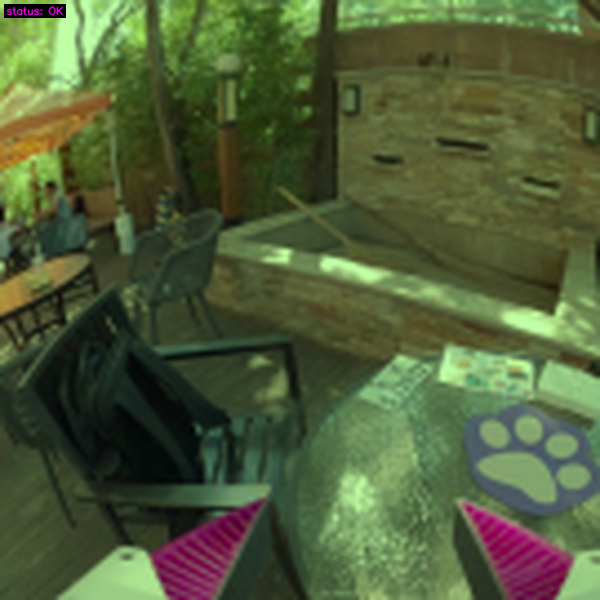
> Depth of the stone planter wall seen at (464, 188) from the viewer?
3.14 m or so.
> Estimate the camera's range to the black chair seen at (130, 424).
Roughly 0.74 m.
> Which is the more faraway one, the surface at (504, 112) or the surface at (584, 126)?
The surface at (504, 112), it's more distant.
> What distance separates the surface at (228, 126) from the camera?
I'd estimate 3.34 m.
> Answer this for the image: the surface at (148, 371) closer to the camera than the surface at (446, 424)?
No.
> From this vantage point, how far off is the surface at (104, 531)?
1.19 m, roughly.
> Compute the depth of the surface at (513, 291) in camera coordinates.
It's about 2.79 m away.
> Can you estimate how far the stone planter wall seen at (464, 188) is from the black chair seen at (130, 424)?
Around 3.24 m, point to point.
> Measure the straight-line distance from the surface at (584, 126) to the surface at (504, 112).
Roughly 0.69 m in a straight line.
